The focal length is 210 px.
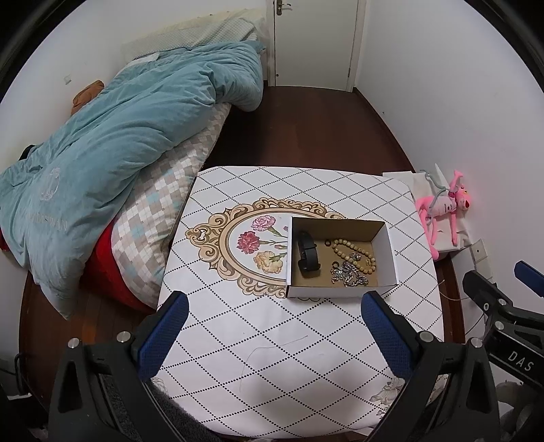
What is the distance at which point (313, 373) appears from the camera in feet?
0.900

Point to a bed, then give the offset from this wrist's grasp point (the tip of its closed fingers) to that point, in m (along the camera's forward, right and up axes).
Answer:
[160, 190], offset (0.309, -0.271, 0.130)

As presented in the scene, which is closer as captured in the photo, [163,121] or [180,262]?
[180,262]

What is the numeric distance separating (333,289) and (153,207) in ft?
1.330

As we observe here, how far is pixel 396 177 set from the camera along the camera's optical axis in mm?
813

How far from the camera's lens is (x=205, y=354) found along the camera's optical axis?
289 mm

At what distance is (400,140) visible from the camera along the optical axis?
3.822 ft

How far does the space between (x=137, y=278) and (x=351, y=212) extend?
485 millimetres

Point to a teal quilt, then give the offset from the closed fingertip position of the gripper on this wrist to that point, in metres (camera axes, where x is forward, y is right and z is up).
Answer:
(119, 136), offset (0.208, -0.349, 0.248)

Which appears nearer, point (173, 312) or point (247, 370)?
point (173, 312)

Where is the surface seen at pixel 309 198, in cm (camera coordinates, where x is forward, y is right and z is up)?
(45.6, 7.8, 7.2)

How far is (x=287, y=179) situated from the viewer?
486 mm

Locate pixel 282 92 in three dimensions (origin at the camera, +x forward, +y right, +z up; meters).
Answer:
(1.767, 0.084, 1.397)

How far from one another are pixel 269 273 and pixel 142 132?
426 millimetres

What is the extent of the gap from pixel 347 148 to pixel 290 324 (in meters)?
1.270

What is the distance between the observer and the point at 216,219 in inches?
16.83

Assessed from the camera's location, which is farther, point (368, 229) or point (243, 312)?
point (368, 229)

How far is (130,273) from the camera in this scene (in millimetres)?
361

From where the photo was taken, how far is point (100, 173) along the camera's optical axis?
307mm
